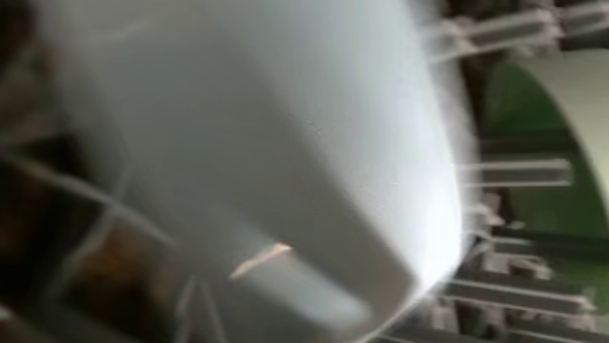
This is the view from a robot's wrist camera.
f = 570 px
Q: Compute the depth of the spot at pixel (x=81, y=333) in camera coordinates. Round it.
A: The depth is 18 cm.
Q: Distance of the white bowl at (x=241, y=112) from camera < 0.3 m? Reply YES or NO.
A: YES
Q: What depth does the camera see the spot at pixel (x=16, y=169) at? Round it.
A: Its depth is about 17 cm.
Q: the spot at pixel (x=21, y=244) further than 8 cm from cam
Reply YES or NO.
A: YES
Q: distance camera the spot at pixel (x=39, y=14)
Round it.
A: Looks like 17 cm.
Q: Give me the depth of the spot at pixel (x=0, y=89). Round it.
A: It's roughly 17 cm from the lens.
